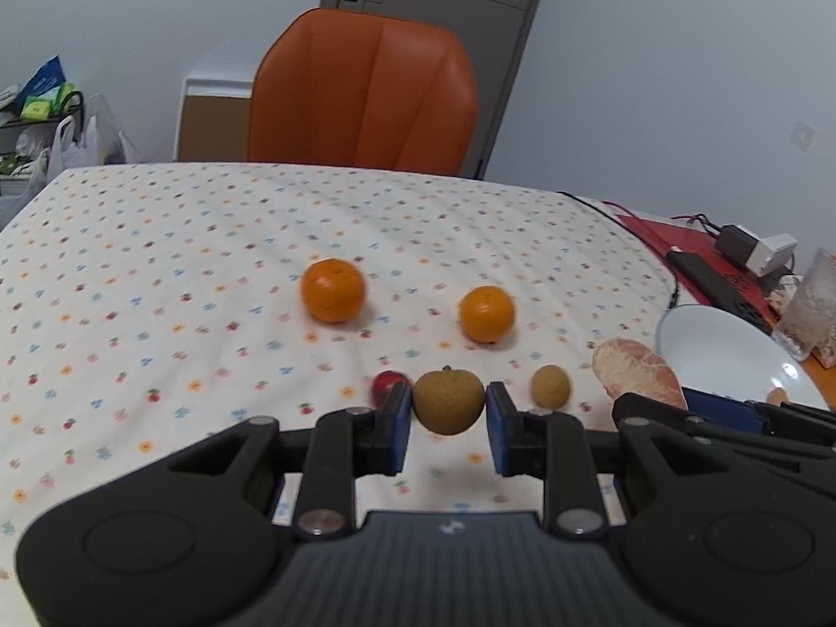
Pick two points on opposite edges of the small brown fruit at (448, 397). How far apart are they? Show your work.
Real size ~ 2.4 cm
Opposite edges: (448, 366), (448, 435)
Size in the image = 435 - 366 = 69 px
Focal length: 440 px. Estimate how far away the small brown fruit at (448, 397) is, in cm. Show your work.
Distance = focal length * real size / size in the image = 440 * 2.4 / 69 = 15.3 cm
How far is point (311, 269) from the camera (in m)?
0.272
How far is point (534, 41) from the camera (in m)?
1.678
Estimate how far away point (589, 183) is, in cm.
138.4
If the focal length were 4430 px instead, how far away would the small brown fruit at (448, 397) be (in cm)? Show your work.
Distance = focal length * real size / size in the image = 4430 * 2.4 / 69 = 154.1 cm
